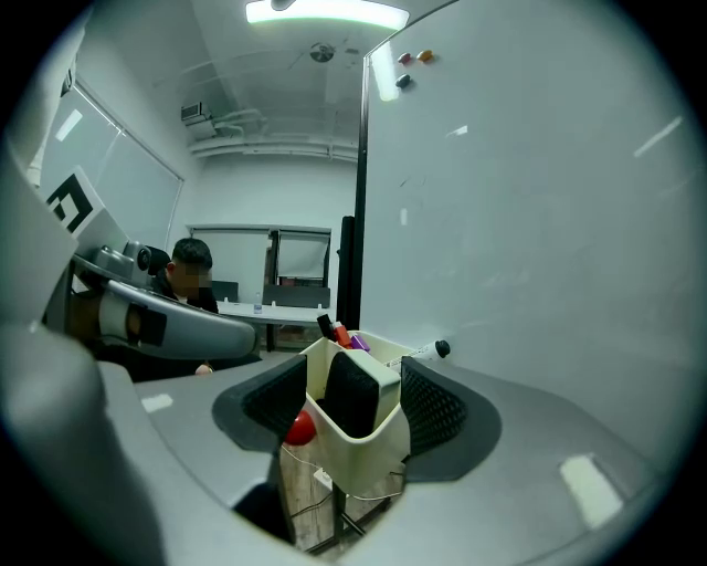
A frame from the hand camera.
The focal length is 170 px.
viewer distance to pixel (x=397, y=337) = 0.17 m
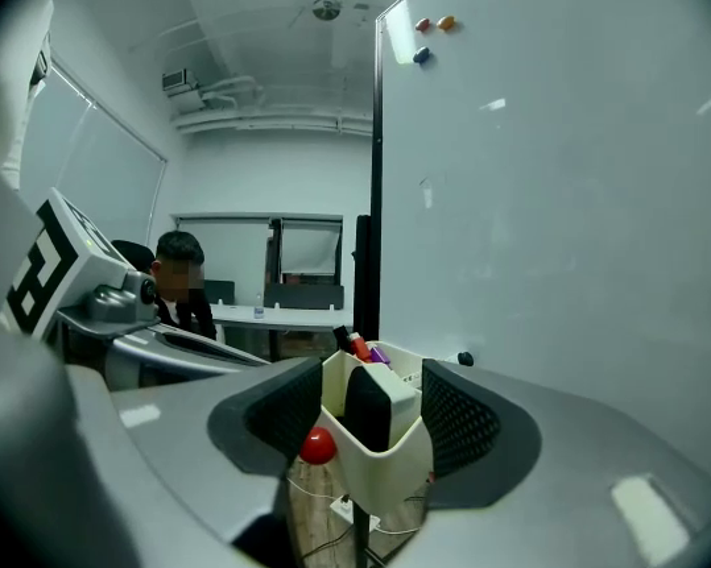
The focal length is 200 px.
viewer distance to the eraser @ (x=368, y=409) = 0.12 m
